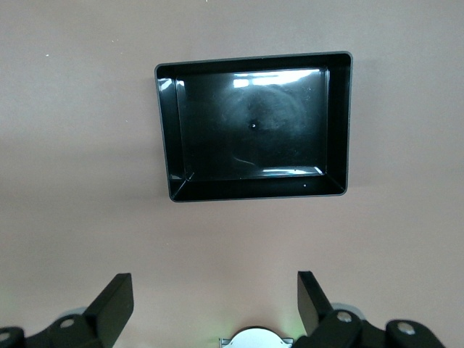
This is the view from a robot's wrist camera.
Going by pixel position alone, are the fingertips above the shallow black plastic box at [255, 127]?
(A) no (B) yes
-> (A)
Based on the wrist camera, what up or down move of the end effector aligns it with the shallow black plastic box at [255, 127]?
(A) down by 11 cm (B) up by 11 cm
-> (B)
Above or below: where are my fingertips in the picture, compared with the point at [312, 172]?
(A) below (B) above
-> (A)
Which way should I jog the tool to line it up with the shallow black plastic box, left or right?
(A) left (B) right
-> (B)
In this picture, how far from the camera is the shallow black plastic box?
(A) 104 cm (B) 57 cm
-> (B)
